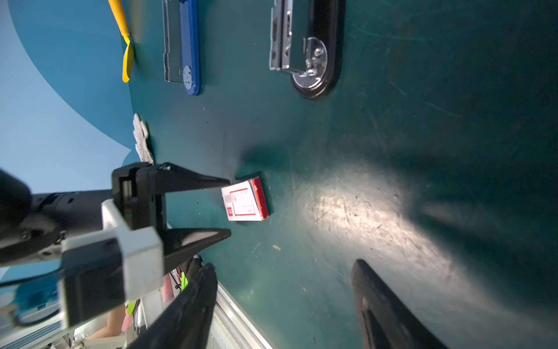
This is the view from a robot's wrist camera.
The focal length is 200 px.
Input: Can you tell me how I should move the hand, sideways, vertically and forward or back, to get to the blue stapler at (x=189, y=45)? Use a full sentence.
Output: The move that takes the tool tip to the blue stapler at (x=189, y=45), in its own frame, is 4.3 inches to the left, 3.8 inches up and 8.5 inches forward.
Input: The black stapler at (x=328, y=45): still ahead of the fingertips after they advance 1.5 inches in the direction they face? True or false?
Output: true
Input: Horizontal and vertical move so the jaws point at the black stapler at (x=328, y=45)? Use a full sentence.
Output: In the wrist camera view, aligning the jaws with the black stapler at (x=328, y=45) takes a move of 1.2 inches to the right and 3.6 inches up.
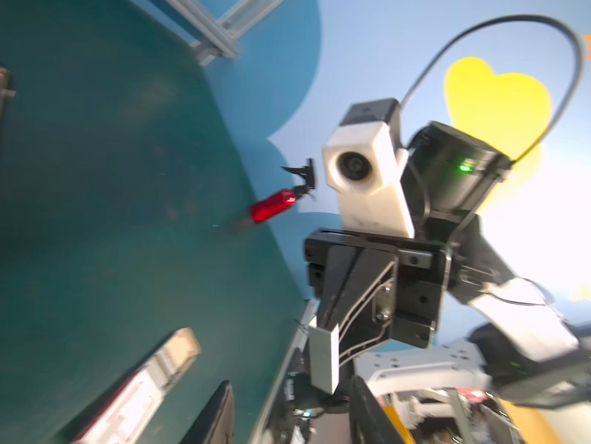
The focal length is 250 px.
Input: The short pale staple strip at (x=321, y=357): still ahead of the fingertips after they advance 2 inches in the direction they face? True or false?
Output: false
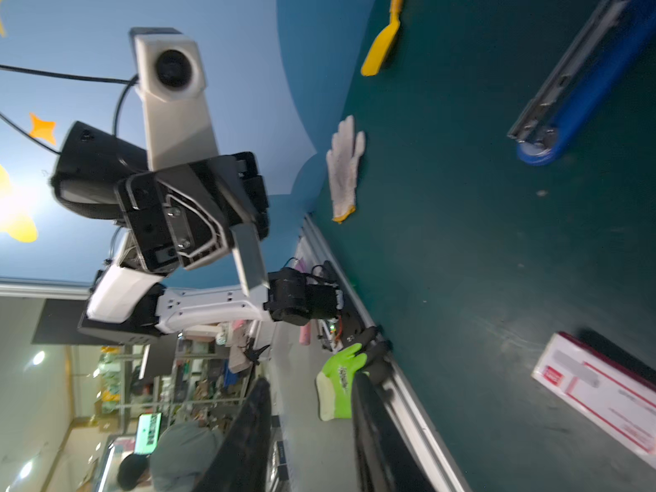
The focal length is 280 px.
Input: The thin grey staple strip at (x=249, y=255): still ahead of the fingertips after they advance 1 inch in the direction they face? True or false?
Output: true
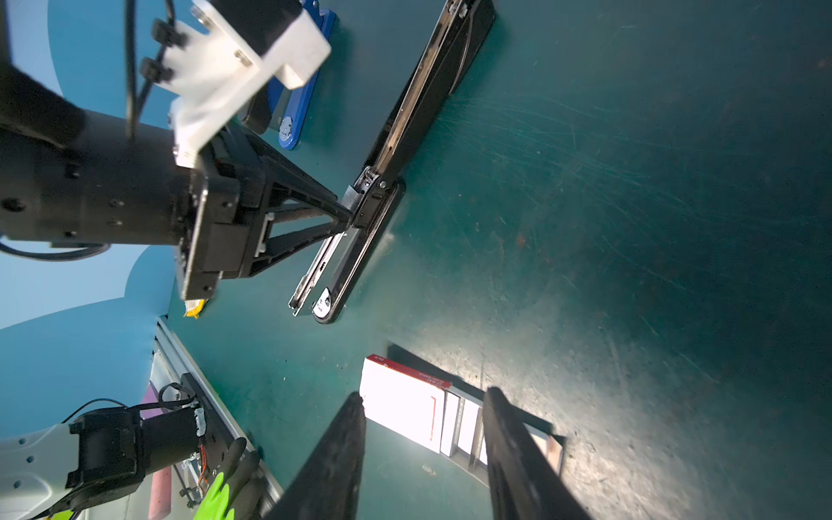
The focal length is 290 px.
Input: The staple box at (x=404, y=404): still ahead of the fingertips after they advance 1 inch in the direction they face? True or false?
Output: true
